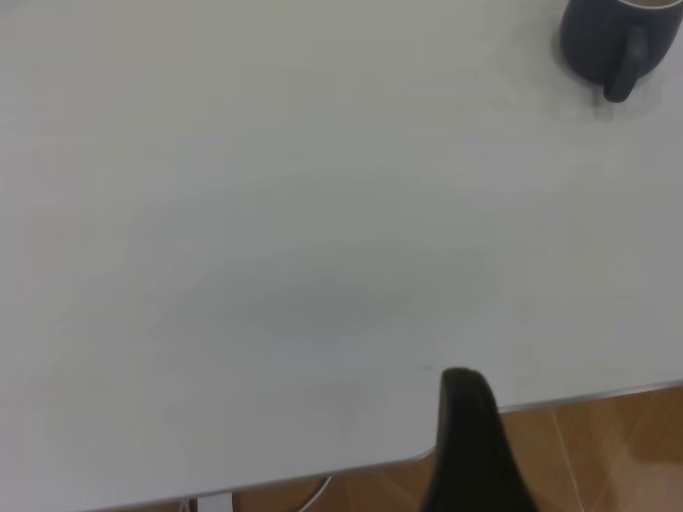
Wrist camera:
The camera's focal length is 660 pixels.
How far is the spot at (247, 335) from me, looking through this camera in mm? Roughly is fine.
473

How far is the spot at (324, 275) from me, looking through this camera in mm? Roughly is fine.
494

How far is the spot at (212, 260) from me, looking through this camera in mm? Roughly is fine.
501

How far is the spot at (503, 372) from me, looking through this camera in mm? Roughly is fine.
456

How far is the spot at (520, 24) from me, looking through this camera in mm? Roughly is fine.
605

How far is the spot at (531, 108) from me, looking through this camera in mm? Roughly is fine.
562

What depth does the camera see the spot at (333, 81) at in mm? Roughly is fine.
578

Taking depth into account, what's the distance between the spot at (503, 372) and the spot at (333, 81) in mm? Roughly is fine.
290

